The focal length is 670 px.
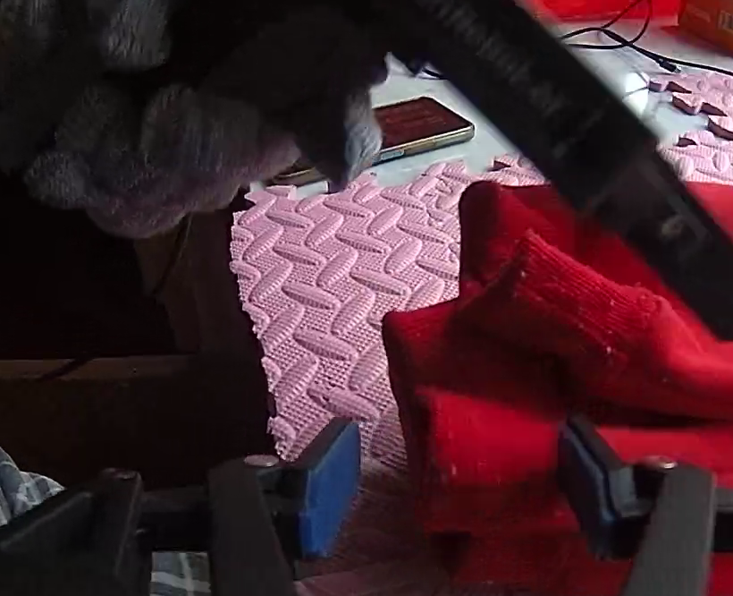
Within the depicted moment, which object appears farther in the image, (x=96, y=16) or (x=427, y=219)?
(x=427, y=219)

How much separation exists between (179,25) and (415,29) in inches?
2.82

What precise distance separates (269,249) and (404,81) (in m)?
0.297

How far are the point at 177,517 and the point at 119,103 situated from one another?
4.33 inches

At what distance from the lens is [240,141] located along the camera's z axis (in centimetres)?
16.6

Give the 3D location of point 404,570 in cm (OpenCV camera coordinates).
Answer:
(1.1, 9.7, 22.3)

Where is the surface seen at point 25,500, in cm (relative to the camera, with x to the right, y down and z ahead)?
(-15.7, 9.2, 26.4)

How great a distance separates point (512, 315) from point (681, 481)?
9.7 cm

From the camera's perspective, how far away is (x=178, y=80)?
0.156 meters

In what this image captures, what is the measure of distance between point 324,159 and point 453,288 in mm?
185

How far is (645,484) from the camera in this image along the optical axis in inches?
3.70

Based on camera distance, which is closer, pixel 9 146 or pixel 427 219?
pixel 9 146

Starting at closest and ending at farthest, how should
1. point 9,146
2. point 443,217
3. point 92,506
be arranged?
point 92,506 → point 9,146 → point 443,217

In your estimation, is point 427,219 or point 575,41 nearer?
point 427,219

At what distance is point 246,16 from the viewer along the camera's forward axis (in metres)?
0.141

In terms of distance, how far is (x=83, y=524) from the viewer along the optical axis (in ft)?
0.266

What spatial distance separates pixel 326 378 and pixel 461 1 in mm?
219

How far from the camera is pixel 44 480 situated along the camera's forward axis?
0.300 metres

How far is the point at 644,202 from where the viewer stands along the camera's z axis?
0.122m

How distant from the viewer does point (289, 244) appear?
38.4 centimetres

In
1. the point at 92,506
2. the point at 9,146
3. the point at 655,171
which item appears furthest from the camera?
the point at 9,146

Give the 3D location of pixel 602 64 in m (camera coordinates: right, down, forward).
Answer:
(0.243, -0.244, 0.633)

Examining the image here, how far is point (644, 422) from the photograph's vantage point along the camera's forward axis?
0.586 ft
